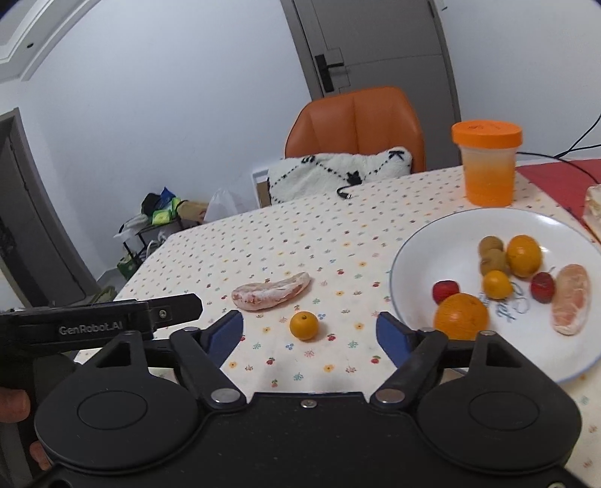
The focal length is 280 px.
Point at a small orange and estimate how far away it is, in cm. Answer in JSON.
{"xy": [303, 322], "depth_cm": 22.8}
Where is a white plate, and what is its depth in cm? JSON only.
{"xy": [443, 249], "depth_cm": 25.0}
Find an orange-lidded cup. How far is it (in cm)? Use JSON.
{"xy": [489, 144], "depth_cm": 27.0}
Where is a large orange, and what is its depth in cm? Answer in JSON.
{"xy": [462, 315], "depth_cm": 16.2}
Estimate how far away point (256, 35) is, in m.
1.261
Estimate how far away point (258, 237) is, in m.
0.435
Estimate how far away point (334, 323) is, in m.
0.244
